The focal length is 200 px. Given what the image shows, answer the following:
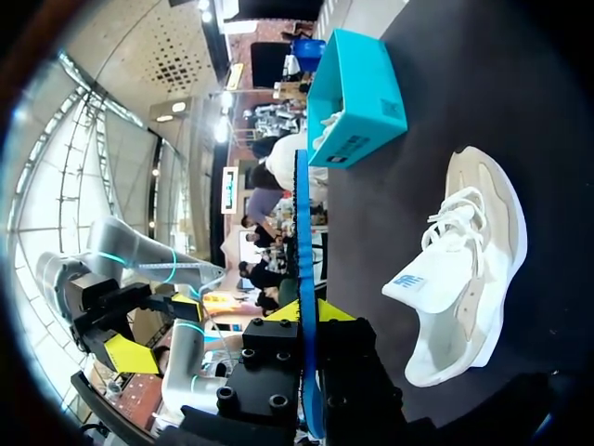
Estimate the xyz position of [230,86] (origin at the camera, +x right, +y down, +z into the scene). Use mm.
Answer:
(-2397, -4270, 4406)

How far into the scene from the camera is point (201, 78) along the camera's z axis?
4.021 m

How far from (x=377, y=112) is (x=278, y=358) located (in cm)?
38.6

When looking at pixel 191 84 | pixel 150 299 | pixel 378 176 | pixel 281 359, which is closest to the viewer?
pixel 281 359

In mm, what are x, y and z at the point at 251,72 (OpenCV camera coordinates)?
(-1751, -4688, 4329)

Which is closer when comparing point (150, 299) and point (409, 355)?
point (150, 299)

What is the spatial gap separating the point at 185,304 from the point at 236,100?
21.625 ft

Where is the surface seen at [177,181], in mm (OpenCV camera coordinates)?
(-4498, -1590, 5417)

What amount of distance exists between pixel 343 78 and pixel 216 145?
671.9 centimetres

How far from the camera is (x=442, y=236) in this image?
0.549 feet

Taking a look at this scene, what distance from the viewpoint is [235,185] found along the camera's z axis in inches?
246.26

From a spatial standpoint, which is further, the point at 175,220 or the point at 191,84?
the point at 175,220

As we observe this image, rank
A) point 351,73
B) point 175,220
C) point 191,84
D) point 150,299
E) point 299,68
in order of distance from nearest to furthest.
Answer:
point 150,299
point 351,73
point 299,68
point 191,84
point 175,220

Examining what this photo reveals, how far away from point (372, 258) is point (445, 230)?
337mm

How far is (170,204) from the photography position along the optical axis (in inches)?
214.67

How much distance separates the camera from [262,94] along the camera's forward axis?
475.8cm

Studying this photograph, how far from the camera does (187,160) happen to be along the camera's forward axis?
5.345 meters

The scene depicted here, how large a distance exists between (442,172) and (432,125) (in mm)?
88

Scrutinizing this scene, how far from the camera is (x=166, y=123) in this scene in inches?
176.09

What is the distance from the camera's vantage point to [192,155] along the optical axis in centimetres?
537.7

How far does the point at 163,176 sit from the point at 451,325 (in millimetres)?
7144

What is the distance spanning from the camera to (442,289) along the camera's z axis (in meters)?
0.116

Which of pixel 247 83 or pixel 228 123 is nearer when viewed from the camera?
pixel 247 83
